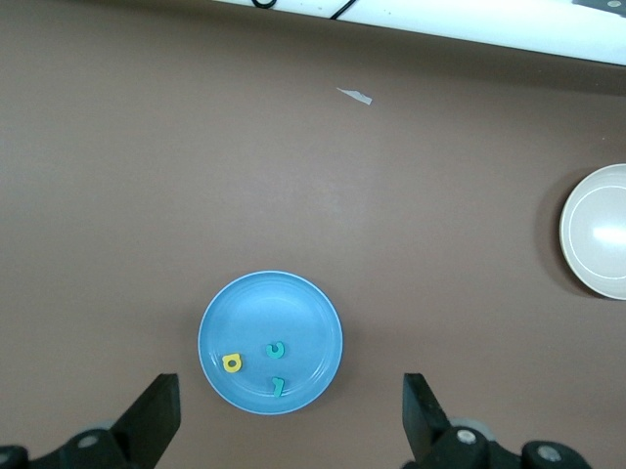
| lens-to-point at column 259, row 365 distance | 53.6 centimetres |
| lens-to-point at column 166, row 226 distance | 54.3 centimetres |
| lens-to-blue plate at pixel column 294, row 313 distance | 54.1 centimetres |
